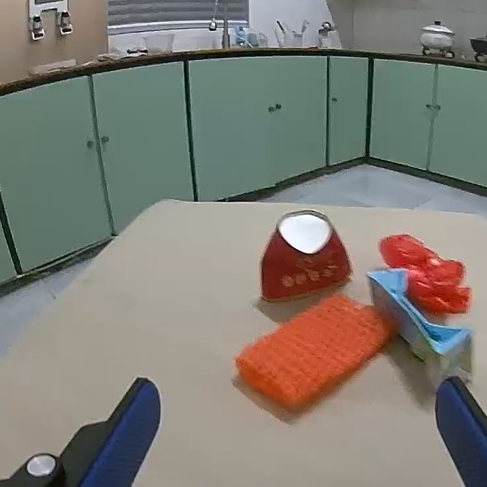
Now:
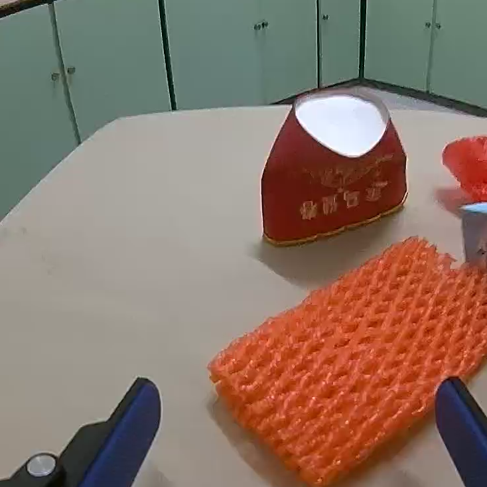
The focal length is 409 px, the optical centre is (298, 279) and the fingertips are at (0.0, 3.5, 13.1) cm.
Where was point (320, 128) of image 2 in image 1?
[291, 236]
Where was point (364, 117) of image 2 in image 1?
[318, 229]
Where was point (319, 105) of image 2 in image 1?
[292, 221]
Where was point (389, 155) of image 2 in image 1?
[336, 250]
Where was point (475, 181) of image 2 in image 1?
[394, 263]
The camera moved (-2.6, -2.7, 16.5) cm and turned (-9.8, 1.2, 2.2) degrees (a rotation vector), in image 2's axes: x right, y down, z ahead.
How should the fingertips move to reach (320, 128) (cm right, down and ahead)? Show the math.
Same point in image 1: (291, 236)
Lens distortion: small
With the camera's turn undone = (291, 236) rotated by (9.8, -1.2, -2.2) degrees = (279, 164)
Parallax in x = 279 - 320 = -41 px
Pixels from centre = 279 - 298 = -19 px
Depth = (focal length * move right - pixels from centre * move ahead) / parallax = (409 * (-2.6) - (-19) * 16.5) / (-41) = (-1063.4 - (-313.5)) / (-41) = -749.9 / (-41) = 18.3 cm
Right of the camera ~ 1.0 cm
Down from the camera ~ -7.1 cm
From the fingertips = (right, down, depth) - fingertips = (1.0, -7.1, 18.3) - (0.0, 3.5, 13.1) = (1.0, -10.6, 5.2) cm
Is that point where the fingertips would close? no
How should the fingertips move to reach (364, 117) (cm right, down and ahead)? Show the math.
Same point in image 1: (318, 229)
Lens distortion: too large to triangulate
Depth by eye ~ 19.0 cm
Right of the camera ~ 3.3 cm
Down from the camera ~ -8.0 cm
From the fingertips = (right, down, depth) - fingertips = (3.3, -8.0, 19.0) - (0.0, 3.5, 13.1) = (3.3, -11.5, 5.9) cm
Is that point where the fingertips would close? no
